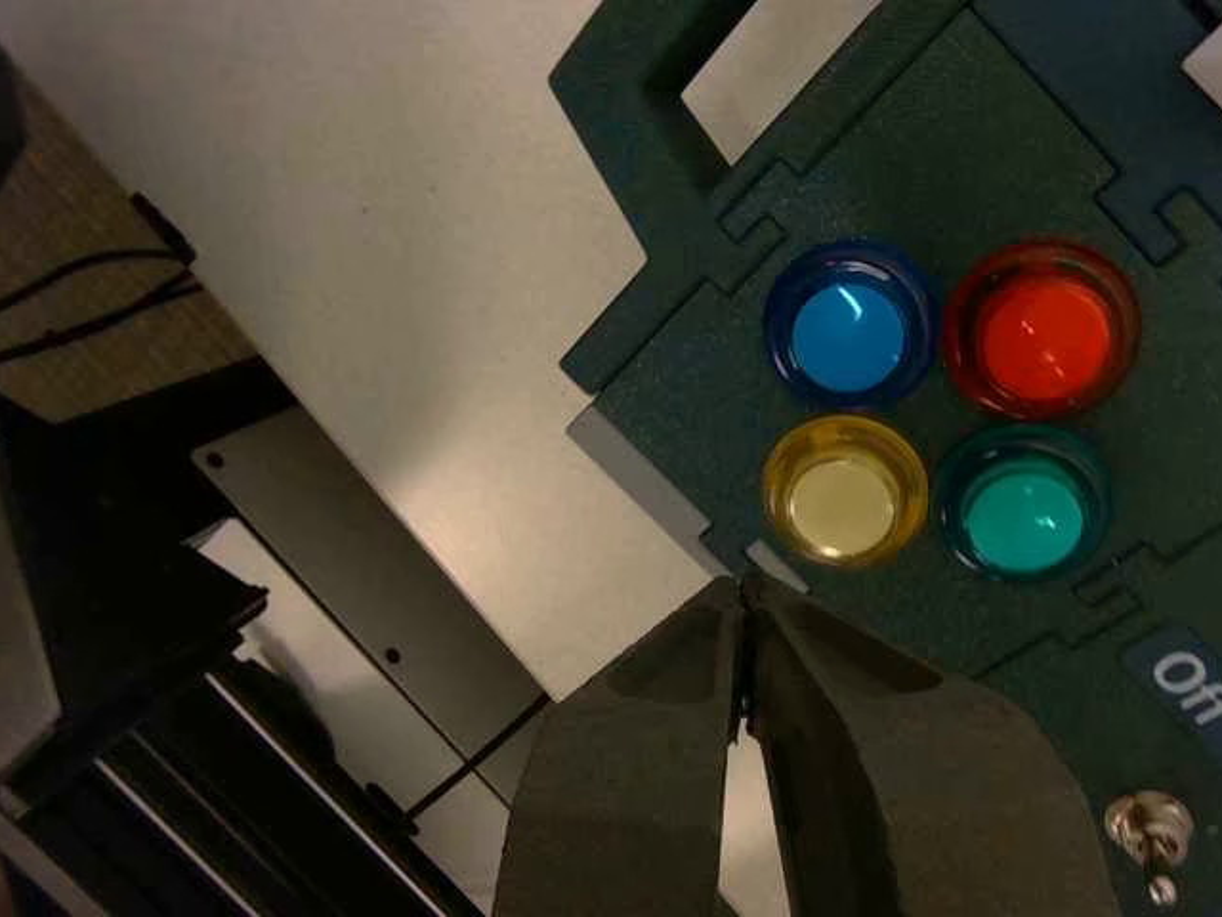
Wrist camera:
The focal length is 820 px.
Question: How wide is the blue button near (848, 342) where the fingers would close on it? (Unit: cm) No need to be exact.
Answer: Looks like 2cm.

Question: Tell me if the teal button near (1022, 514) is wider than 4.1cm. (Y/N)
Answer: N.

